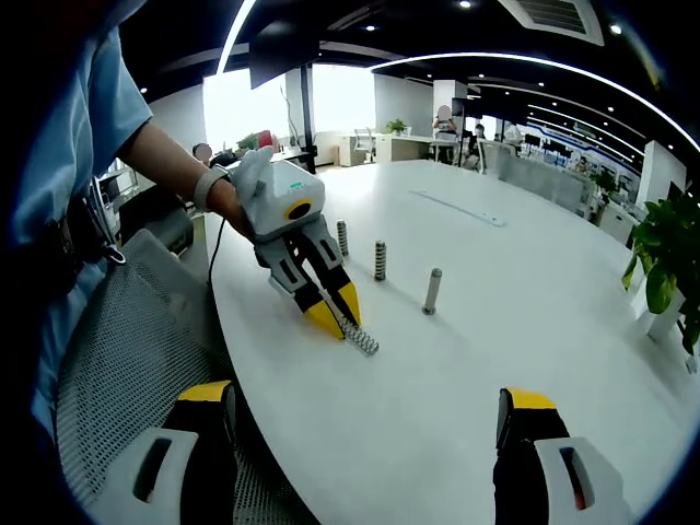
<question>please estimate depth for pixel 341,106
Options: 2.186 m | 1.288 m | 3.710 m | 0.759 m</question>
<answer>3.710 m</answer>
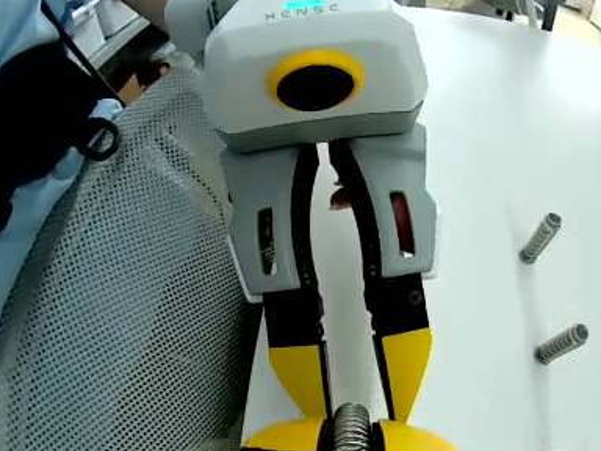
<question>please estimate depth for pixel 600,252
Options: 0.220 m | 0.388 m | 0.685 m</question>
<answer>0.220 m</answer>
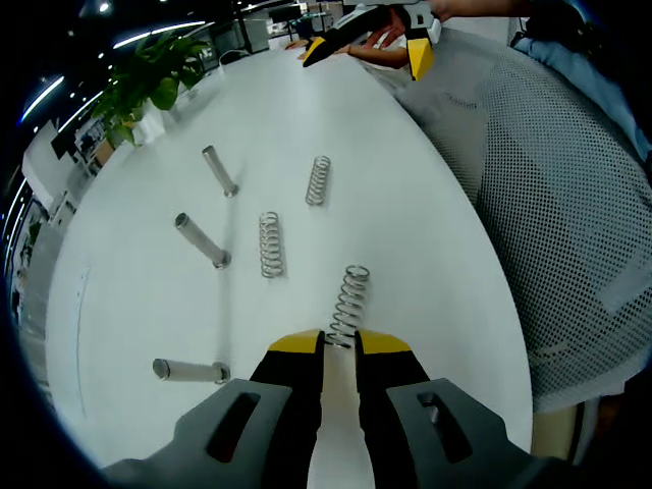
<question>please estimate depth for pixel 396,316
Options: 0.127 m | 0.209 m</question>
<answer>0.127 m</answer>
